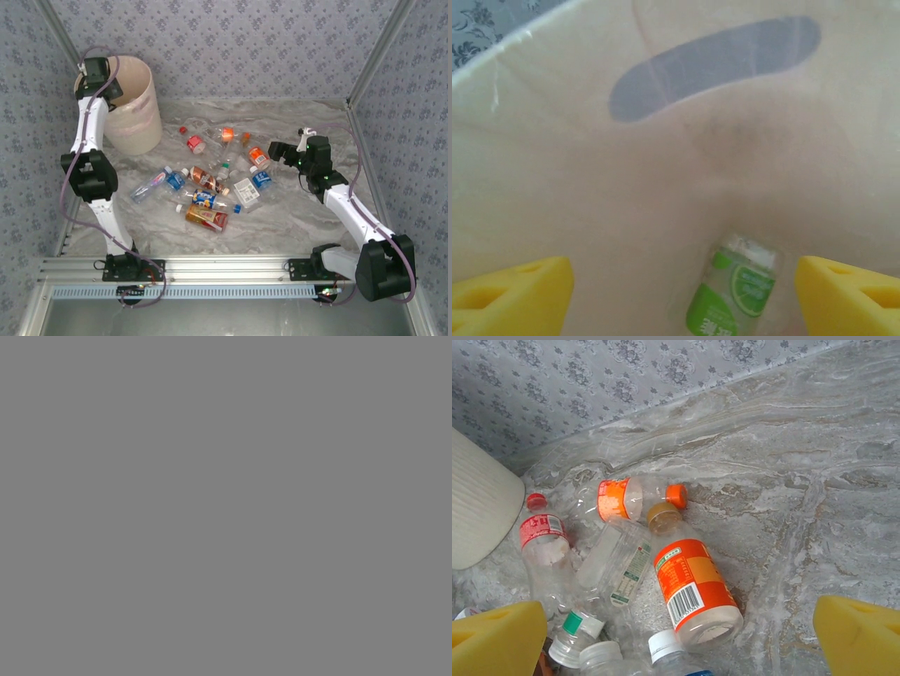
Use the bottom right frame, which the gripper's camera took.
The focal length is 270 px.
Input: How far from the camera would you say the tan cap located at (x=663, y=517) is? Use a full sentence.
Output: The tan cap located at (x=663, y=517) has a depth from the camera of 12.4 inches.
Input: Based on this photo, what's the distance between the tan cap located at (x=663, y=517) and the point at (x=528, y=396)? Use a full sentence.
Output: The distance of the tan cap located at (x=663, y=517) from the point at (x=528, y=396) is about 17.8 inches.
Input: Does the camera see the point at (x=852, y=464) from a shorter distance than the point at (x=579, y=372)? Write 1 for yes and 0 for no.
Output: 1
